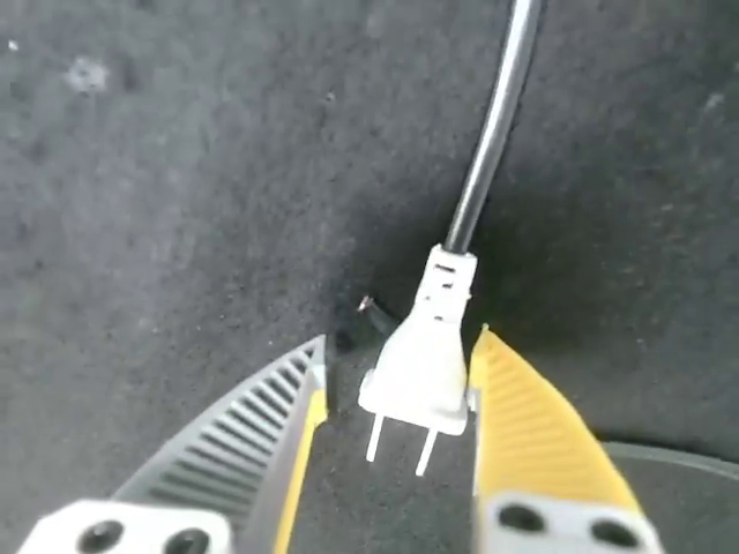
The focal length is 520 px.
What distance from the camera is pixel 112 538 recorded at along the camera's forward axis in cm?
7.3

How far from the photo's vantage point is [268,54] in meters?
0.09

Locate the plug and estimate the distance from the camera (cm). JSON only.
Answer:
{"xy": [418, 382], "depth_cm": 10.9}

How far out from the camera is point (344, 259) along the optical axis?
0.371 ft

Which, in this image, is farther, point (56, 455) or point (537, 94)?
point (56, 455)

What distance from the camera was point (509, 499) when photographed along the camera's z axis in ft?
0.25

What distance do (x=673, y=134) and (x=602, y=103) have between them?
0.051ft

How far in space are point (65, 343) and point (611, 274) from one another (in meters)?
0.13

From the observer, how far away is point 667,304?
0.385ft

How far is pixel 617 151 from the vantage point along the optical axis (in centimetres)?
10.0

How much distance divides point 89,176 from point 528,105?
0.09 m

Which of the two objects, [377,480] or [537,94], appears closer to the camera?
[537,94]

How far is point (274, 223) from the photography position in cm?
10.9

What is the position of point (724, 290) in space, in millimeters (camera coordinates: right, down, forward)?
(80, 4, 115)

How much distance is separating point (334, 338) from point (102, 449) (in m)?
0.08

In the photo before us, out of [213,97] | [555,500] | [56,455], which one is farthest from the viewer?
[56,455]

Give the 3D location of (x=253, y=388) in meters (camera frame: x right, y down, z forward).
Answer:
(-0.021, 0.024, 0.107)

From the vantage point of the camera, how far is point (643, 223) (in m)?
0.11
